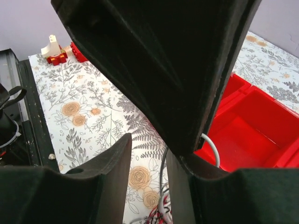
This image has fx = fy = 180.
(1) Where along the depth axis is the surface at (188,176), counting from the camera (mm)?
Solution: That's 64 millimetres.
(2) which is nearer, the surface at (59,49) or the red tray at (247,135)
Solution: The red tray at (247,135), it seems.
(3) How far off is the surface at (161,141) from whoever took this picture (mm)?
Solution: It's 356 millimetres away.
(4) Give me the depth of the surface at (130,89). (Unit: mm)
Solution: Maybe 81 millimetres.
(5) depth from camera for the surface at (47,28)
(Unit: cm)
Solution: That's 54.6 centimetres.
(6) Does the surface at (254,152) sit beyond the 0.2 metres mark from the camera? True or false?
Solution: True.
